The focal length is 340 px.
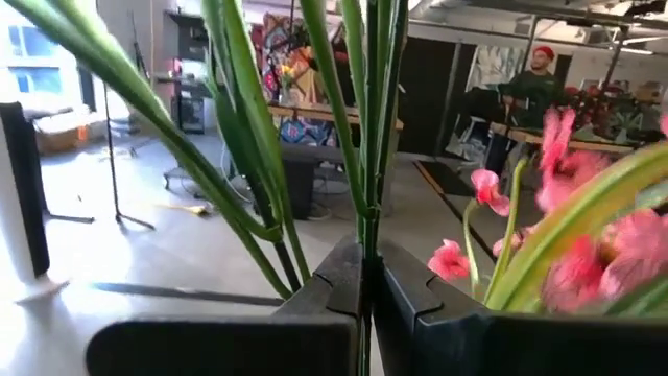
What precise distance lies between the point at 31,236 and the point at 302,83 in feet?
6.773

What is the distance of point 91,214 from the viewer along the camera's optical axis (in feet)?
8.054

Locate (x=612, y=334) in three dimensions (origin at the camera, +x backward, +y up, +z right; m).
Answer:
(-0.035, -0.015, 0.029)

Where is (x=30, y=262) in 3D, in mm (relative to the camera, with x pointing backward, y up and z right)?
(-1642, -352, -1497)

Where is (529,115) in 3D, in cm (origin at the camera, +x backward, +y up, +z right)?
(-335.3, 75.3, 193.2)

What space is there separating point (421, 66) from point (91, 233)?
369.6 centimetres

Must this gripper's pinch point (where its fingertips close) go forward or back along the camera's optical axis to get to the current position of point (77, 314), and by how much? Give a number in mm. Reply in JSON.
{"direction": "forward", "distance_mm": 1455}

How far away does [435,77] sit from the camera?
4116 millimetres

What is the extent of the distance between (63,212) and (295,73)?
2049 millimetres

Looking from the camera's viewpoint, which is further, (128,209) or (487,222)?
(487,222)

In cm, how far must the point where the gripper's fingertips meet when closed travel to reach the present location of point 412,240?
265.1

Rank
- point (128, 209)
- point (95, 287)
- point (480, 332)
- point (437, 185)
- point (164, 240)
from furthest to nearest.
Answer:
point (437, 185)
point (128, 209)
point (164, 240)
point (95, 287)
point (480, 332)

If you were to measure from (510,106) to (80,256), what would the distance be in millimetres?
3855

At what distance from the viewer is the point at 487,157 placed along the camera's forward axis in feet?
11.672

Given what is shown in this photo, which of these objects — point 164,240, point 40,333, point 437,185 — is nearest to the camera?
point 40,333

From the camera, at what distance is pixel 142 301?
1704mm

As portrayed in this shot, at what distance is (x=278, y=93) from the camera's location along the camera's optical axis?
2893mm

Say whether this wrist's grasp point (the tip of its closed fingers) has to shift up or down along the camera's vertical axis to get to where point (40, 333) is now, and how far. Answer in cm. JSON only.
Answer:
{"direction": "down", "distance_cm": 59.9}

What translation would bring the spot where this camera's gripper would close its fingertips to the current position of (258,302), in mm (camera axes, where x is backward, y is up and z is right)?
(-1684, -573, -423)

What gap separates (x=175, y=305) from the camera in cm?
170.9

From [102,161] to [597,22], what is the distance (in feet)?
18.120

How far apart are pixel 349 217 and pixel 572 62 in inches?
117.17

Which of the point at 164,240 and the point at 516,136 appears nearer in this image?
the point at 164,240

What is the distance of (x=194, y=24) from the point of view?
9.595 ft

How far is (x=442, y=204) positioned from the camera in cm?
349.4

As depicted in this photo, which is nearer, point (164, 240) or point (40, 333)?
point (40, 333)

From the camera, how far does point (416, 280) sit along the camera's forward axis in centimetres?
7.2
